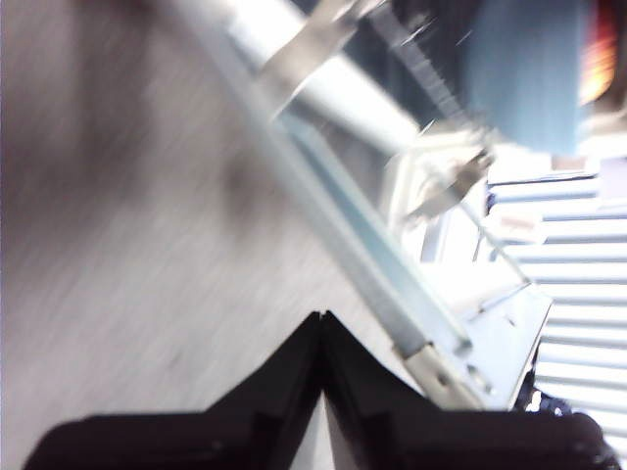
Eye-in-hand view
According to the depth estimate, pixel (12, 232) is 0.147 meters from the camera.
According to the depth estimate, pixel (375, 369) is 0.094 meters from the camera.
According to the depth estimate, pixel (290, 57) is 0.159 meters from the camera.
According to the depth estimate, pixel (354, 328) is 0.375 meters from the camera.
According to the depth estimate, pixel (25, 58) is 0.152 meters from the camera.
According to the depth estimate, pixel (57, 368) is 0.159 meters from the camera.
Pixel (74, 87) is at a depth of 0.167 meters.
